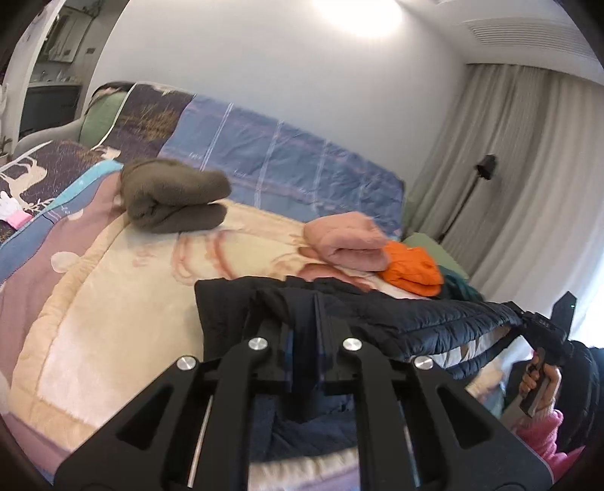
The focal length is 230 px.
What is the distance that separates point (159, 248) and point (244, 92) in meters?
1.215

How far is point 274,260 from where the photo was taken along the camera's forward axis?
0.549m

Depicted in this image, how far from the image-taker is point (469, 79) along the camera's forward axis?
1.271 meters

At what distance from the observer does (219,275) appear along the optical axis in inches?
16.58

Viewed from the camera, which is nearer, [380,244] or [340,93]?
[380,244]

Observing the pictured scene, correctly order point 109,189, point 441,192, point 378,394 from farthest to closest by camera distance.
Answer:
1. point 441,192
2. point 109,189
3. point 378,394

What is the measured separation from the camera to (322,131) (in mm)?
1430

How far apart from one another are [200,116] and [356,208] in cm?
106.6

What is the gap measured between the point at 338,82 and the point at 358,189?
762 millimetres

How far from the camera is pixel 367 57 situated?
123.0 cm

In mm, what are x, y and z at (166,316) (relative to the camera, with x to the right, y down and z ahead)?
(-204, 115, 294)

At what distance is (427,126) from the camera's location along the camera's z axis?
1.567 meters

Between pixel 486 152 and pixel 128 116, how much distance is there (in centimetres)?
230.5

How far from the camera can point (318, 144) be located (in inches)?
52.20

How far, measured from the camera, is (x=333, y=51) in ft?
3.868

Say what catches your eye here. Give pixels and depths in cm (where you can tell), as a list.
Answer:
- floor lamp [485, 166]: 102.4 cm
- blue plaid cover [283, 162]: 123.8 cm
- dark navy quilted puffer jacket [434, 321]

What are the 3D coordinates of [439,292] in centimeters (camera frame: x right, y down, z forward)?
(47.1, 17.8, 68.5)

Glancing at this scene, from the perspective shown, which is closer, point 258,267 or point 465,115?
point 258,267
